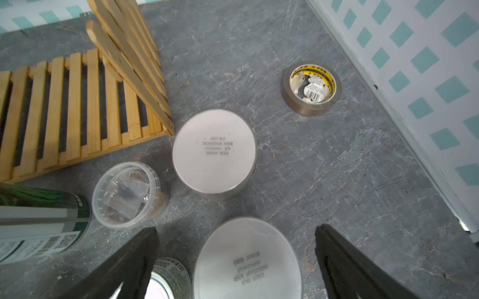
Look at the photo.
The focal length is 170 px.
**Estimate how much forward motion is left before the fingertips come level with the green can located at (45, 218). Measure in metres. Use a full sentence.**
The fingertips would draw even with the green can located at (45, 218) after a forward move of 0.065 m.

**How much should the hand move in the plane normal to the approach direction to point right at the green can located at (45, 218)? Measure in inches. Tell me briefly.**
You'd move 8.2 in left and 2.4 in down.

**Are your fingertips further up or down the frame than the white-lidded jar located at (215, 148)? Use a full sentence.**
The fingertips are further down in the frame.

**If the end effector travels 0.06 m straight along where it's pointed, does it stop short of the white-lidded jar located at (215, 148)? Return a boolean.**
True

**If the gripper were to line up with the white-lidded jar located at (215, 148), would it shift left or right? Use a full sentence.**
In the photo, the white-lidded jar located at (215, 148) is found to the left of the gripper.

